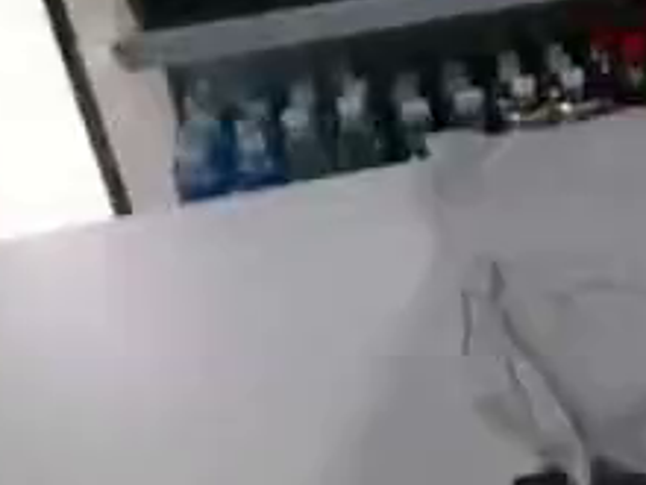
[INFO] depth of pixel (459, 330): 337 mm
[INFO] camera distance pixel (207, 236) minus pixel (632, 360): 167 mm
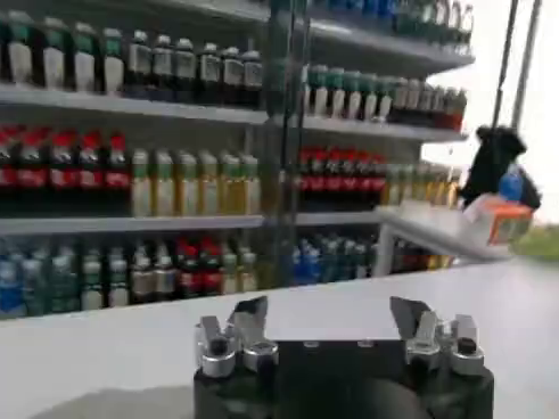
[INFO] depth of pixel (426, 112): 1583 mm
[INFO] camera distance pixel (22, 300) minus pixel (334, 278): -384 mm
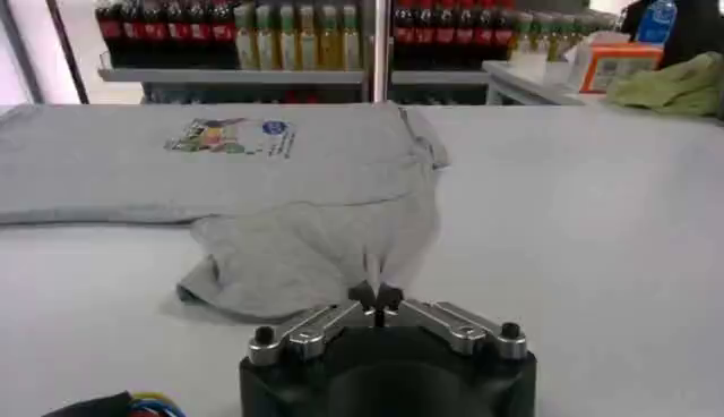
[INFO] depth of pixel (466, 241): 283 mm
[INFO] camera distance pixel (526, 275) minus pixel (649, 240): -42 mm
